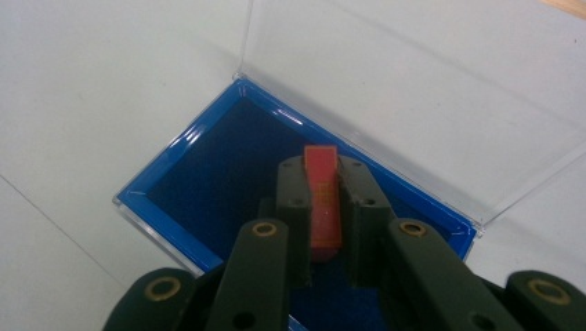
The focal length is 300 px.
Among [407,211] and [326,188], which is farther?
[407,211]

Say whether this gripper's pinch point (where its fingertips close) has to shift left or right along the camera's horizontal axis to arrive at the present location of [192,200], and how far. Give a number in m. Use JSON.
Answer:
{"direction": "left", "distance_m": 0.051}

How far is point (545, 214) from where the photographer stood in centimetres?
14.9

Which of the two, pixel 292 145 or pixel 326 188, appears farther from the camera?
pixel 292 145

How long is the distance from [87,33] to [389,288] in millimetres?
217

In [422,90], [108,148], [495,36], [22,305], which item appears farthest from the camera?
[495,36]

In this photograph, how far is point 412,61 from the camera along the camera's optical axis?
0.186 metres

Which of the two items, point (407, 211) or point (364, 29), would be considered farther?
point (364, 29)

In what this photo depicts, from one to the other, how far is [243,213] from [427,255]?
0.267ft

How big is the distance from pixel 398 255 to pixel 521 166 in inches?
5.50

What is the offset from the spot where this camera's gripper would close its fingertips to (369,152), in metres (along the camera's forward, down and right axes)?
(0.047, -0.016, 0.032)

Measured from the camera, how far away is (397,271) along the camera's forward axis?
0.065m

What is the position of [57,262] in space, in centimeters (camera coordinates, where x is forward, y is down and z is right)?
(13.0, 4.2, -10.3)

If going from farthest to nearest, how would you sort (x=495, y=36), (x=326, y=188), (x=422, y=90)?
(x=495, y=36), (x=422, y=90), (x=326, y=188)

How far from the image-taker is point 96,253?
13.2 cm

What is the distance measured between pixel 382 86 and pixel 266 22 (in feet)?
0.280

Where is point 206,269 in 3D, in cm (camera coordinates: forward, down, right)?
(11.7, 4.1, -3.3)

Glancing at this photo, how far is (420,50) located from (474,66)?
3.5 centimetres

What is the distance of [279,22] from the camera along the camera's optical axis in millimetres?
194

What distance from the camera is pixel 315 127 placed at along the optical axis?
142 millimetres

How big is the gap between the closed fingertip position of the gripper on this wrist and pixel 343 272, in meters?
0.036

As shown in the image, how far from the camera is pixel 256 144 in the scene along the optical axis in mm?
141

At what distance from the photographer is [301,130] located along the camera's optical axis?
5.67 inches

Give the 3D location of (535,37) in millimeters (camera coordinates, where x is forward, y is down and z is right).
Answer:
(200, -86, 164)

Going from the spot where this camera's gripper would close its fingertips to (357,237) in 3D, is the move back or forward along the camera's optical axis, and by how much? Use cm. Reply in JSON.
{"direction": "back", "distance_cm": 3.6}

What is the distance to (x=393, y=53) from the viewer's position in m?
0.188

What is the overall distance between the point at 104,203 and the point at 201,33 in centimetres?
11.5
